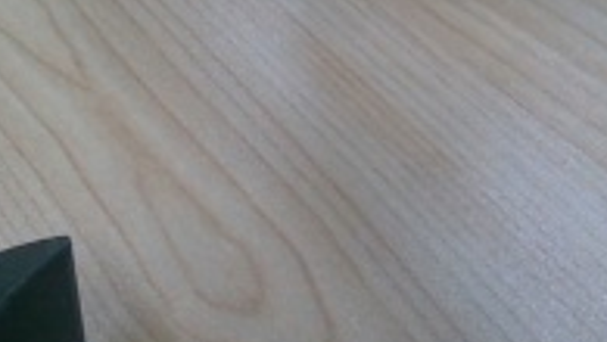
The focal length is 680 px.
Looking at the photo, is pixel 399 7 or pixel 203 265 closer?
pixel 203 265

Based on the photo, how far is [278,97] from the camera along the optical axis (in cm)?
11.9

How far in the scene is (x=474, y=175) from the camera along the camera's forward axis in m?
0.110

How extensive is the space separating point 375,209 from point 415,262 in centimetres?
1.1

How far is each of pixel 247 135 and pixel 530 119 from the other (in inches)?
1.91

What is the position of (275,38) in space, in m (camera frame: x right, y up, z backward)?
(-0.005, 0.024, -0.126)

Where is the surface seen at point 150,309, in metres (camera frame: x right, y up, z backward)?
(-0.022, -0.021, -0.101)

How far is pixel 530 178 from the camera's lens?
0.357ft

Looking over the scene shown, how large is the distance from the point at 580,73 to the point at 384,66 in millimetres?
35

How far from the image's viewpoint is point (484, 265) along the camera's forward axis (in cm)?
10.2

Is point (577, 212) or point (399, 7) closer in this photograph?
point (577, 212)

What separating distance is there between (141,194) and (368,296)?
40 millimetres

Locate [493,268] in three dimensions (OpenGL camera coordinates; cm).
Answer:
(2.9, -1.5, -10.1)

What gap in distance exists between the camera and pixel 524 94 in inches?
4.62

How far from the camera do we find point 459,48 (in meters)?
0.123

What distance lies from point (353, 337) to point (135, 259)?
1.40 inches

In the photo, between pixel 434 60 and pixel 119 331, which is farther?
pixel 434 60

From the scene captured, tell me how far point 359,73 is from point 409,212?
1.14 inches

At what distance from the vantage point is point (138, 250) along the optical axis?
0.106 metres

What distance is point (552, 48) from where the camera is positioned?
0.122m

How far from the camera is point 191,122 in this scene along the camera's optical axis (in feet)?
0.385
